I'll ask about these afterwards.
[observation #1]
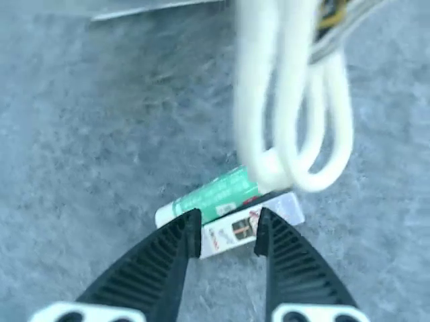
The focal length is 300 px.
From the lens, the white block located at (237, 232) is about 16.2 cm away.
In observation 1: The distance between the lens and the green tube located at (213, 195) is 16.2 cm.
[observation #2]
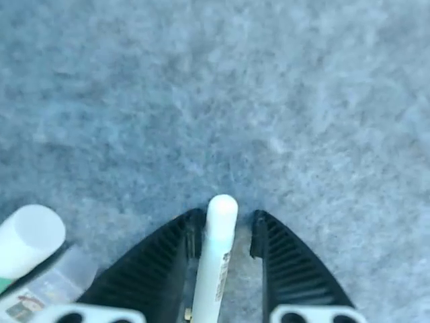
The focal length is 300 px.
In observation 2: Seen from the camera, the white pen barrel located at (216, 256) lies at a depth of 11.5 cm.
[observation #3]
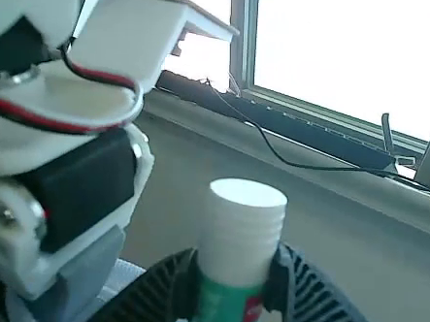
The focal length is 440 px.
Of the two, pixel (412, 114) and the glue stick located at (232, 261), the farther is pixel (412, 114).
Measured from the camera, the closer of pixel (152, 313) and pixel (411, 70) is pixel (152, 313).
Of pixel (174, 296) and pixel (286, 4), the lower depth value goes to pixel (174, 296).
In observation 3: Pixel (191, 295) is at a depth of 11.5 cm.
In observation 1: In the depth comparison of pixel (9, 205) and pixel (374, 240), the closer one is pixel (374, 240).
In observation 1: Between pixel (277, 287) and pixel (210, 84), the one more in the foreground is pixel (277, 287).
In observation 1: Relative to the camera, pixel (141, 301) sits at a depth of 8.0 cm.
